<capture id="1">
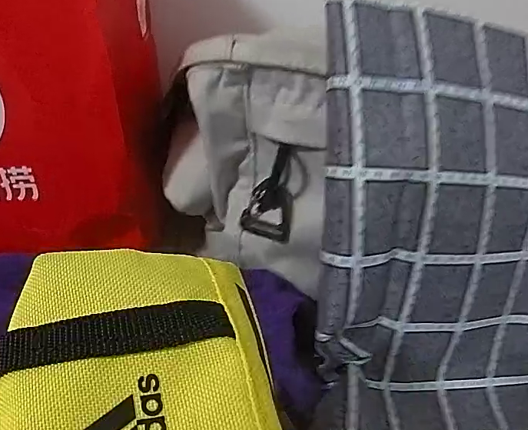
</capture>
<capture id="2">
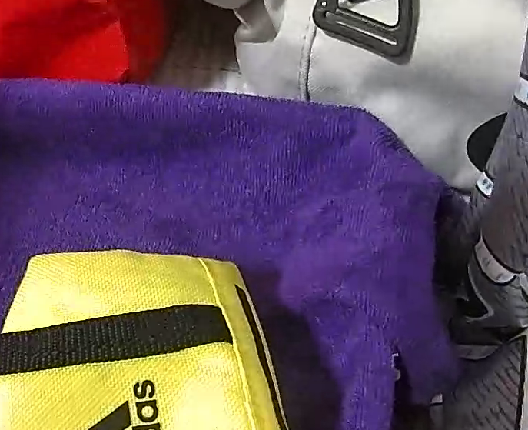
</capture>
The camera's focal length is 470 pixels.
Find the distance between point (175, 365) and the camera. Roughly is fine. Approximately 10 centimeters.
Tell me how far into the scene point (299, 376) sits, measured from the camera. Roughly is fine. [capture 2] Its depth is about 12 centimeters.
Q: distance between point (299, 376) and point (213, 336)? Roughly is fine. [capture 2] The distance is about 3 centimeters.
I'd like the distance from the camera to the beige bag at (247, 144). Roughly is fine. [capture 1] Around 30 centimeters.
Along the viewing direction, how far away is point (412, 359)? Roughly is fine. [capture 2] Roughly 11 centimeters.
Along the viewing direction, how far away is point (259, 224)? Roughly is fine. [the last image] It's roughly 15 centimeters from the lens.
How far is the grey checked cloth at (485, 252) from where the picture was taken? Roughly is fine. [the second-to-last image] Close to 25 centimeters.
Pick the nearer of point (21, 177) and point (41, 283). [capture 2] The closer one is point (41, 283).
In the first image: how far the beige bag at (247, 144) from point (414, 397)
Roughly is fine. 18 centimeters
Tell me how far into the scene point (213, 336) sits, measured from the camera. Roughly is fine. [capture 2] About 11 centimeters.
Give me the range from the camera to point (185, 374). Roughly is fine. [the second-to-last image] About 9 centimeters.
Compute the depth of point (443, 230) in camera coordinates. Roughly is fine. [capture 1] Roughly 24 centimeters.
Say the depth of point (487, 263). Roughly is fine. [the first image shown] Close to 25 centimeters.
